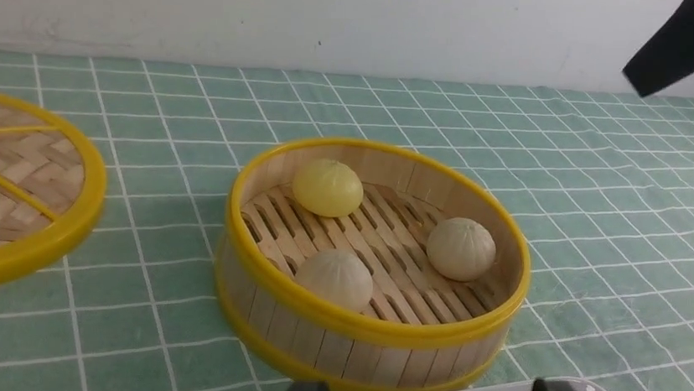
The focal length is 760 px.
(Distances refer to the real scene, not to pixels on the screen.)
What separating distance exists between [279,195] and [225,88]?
0.230m

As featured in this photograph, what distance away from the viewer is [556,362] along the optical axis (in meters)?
0.545

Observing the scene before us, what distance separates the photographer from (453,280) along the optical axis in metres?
0.553

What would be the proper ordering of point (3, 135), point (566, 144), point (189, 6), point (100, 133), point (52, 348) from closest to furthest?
point (52, 348), point (3, 135), point (100, 133), point (189, 6), point (566, 144)

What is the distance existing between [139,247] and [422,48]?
469 millimetres

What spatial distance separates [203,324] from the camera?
49.4 cm

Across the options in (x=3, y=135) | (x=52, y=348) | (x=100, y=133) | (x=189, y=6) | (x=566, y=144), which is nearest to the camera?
(x=52, y=348)

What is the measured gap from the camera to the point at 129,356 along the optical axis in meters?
0.458

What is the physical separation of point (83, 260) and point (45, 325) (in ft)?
0.213

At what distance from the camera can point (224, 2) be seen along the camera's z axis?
0.773 metres

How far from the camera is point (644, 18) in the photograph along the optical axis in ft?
3.215

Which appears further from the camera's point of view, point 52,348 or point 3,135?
point 3,135

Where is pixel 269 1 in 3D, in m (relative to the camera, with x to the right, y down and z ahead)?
(-0.078, -0.196, 0.790)

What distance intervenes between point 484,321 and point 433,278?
0.090 metres

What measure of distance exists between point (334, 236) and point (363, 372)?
13.0cm

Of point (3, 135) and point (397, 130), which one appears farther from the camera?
point (397, 130)

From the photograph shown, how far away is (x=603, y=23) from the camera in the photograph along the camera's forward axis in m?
0.960

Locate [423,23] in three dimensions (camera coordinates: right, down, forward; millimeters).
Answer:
(88, -196, 869)

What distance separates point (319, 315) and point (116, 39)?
1.435 feet

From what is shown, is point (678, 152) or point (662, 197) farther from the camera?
point (678, 152)

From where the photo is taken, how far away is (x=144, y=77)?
0.752 meters

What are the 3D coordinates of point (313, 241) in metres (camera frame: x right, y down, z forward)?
(-0.025, 0.033, 0.552)

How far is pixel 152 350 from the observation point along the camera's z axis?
46.6 cm
